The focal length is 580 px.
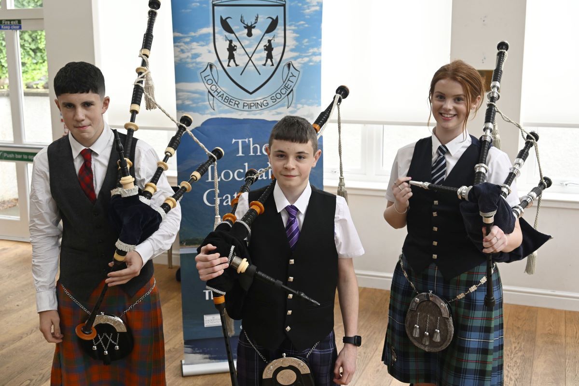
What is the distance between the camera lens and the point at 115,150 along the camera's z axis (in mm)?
1949

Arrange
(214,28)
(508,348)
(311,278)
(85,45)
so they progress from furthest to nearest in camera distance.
(85,45) → (508,348) → (214,28) → (311,278)

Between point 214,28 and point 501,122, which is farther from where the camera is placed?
point 501,122

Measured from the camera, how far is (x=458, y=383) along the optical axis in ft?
6.31

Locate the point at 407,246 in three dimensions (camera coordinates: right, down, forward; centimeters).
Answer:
(41, 19, 205)

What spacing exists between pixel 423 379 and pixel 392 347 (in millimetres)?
149

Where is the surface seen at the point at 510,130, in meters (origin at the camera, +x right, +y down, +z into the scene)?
(1.33, -0.37, 3.53)

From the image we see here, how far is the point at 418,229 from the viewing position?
1.99 metres

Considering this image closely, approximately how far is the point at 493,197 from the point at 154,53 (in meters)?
3.14

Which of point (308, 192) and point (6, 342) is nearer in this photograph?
point (308, 192)

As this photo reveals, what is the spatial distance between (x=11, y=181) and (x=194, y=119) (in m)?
3.00

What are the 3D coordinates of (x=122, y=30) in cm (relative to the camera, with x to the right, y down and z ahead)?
(-122, -118, 426)

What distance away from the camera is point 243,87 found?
107 inches

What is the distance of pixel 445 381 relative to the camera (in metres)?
1.96

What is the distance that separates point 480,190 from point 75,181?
49.9 inches

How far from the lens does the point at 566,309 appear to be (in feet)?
12.0

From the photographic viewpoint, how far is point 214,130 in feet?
9.04

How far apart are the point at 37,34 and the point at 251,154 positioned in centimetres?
285

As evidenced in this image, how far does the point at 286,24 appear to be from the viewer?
2.69 m

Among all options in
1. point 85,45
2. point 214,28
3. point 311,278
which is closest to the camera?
point 311,278

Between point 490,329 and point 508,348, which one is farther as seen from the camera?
point 508,348

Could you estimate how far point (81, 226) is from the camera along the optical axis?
190 centimetres

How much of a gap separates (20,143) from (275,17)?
10.1 feet
